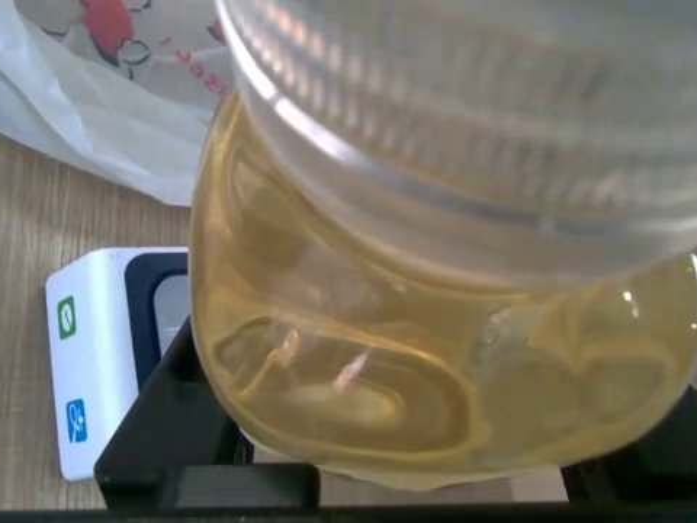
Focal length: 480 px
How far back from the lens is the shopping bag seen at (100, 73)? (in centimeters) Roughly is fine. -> About 28 cm
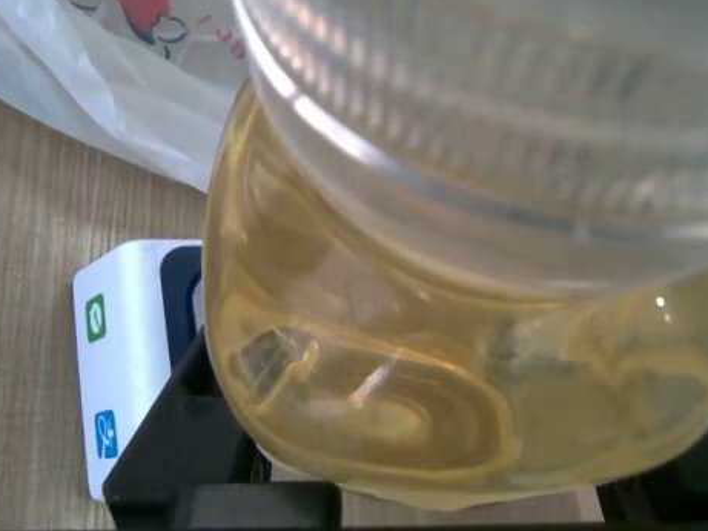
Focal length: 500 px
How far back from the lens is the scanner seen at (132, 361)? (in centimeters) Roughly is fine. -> About 19 cm
